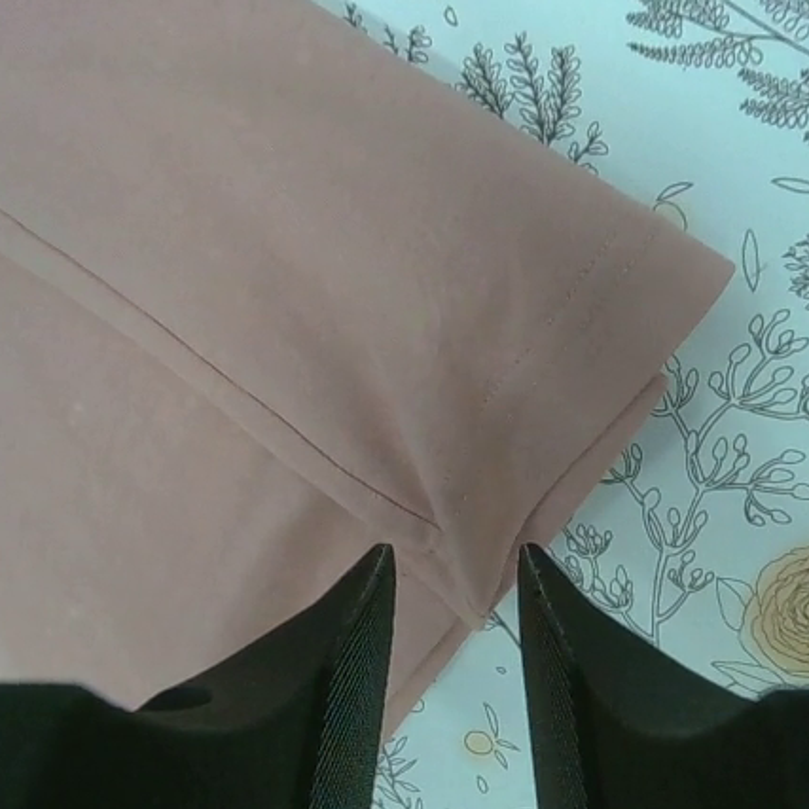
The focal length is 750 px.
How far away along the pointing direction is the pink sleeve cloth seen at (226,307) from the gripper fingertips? Approximately 7.2 cm
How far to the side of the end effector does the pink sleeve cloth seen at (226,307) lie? 6.0 cm to the left
